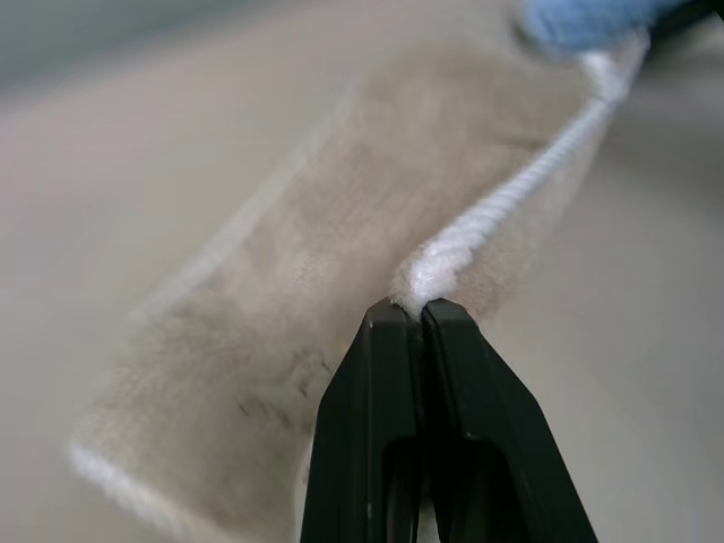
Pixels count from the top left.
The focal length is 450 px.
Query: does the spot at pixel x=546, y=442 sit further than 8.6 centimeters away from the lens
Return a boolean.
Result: False
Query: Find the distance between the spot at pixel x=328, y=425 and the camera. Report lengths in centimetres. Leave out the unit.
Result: 6.3
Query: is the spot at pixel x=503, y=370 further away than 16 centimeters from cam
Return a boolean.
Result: False
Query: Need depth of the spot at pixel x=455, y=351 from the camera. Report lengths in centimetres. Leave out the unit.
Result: 7.1
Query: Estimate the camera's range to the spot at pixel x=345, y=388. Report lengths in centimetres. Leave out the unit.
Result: 6.8
